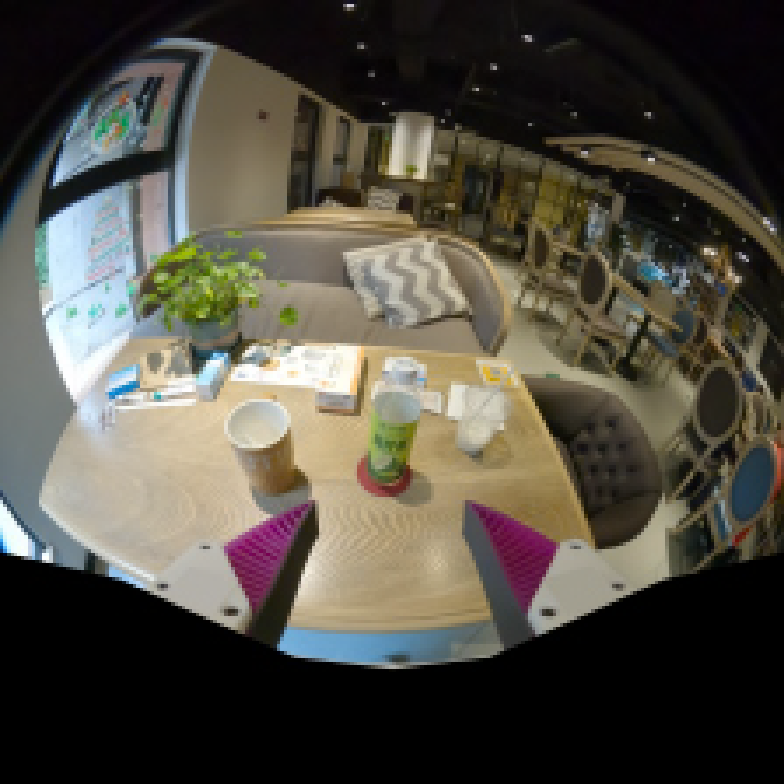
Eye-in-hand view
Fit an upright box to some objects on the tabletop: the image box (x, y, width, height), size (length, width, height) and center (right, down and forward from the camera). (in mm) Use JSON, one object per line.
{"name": "brown paper cup", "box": [224, 399, 70, 98], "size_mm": [96, 94, 130], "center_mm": [-190, 89, 413]}
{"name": "clear plastic cup", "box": [455, 385, 56, 70], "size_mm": [79, 61, 117], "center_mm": [155, 58, 529]}

